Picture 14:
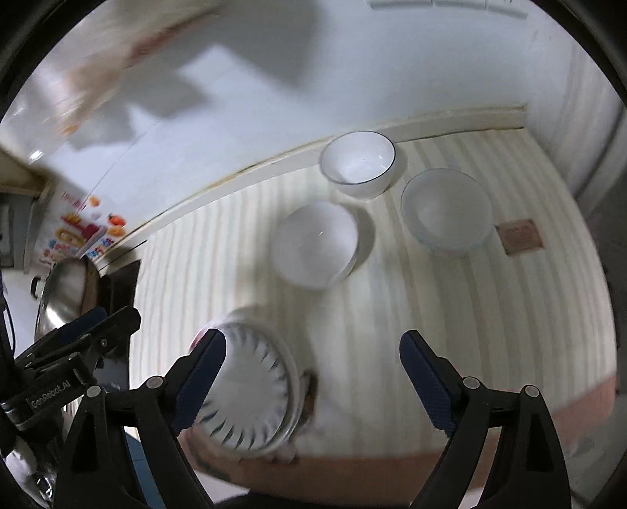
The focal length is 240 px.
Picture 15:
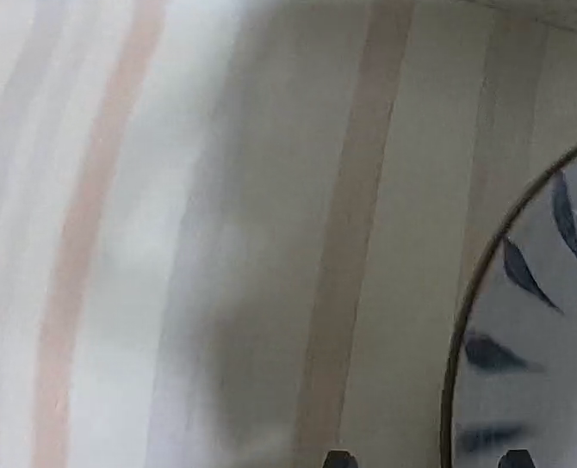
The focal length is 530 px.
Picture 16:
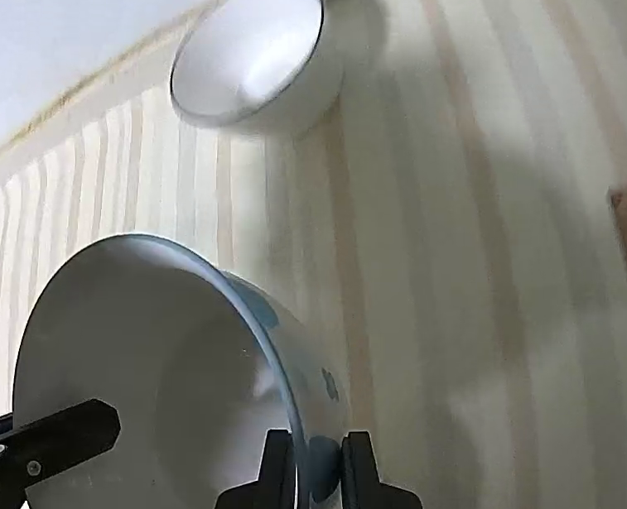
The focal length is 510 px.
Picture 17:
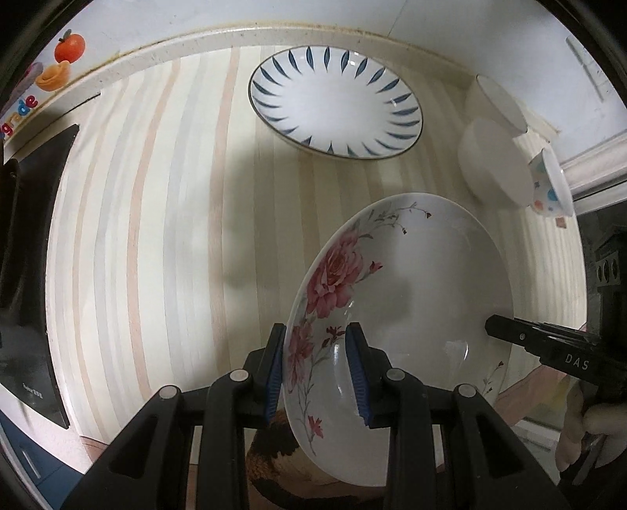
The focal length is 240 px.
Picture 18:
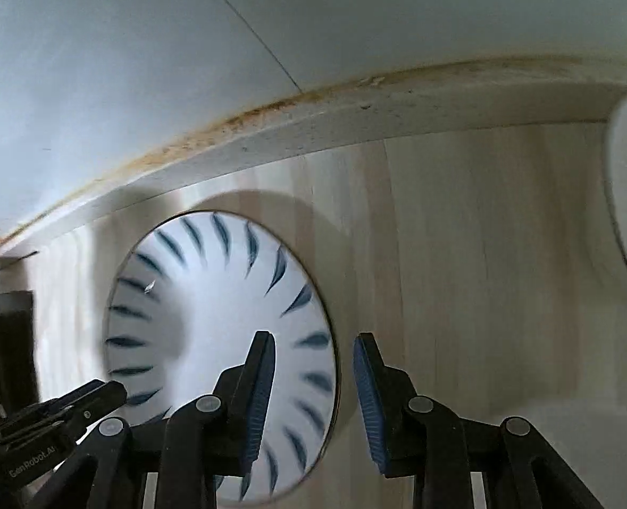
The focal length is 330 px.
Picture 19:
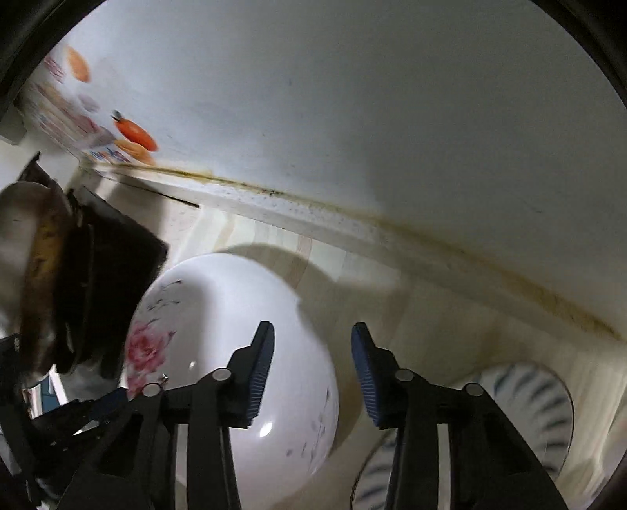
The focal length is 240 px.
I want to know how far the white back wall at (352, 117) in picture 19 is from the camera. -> about 0.070 m
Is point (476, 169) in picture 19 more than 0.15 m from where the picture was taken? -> no
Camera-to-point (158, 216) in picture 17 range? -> about 0.197 m
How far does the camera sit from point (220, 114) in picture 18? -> about 0.146 m
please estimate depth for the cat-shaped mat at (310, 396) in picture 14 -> about 0.298 m
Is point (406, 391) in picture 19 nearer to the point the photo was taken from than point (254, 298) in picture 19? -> yes
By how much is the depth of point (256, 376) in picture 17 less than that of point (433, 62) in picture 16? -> 0.232 m
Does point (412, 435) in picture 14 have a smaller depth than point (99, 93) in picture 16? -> yes
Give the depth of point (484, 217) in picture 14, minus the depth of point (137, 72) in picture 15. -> 0.100 m
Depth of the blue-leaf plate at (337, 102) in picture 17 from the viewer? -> about 0.238 m
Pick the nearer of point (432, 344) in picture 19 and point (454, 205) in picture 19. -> point (454, 205) in picture 19
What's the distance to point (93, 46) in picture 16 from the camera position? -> about 0.383 m
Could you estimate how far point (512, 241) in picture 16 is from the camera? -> about 0.257 m
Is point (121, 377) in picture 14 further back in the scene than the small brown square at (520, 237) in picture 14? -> yes
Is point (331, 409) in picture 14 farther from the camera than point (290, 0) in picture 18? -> yes
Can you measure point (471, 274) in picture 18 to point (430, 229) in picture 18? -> about 0.031 m
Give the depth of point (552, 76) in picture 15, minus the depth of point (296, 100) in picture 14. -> -0.160 m
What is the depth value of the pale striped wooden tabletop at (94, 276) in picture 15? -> about 0.151 m
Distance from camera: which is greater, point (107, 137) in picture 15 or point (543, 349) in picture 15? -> point (107, 137) in picture 15
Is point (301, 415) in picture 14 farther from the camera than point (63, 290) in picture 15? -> yes
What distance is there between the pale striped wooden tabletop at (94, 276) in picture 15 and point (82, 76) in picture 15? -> about 0.069 m
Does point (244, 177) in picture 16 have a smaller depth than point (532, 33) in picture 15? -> no
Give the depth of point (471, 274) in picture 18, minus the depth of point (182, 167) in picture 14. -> -0.252 m
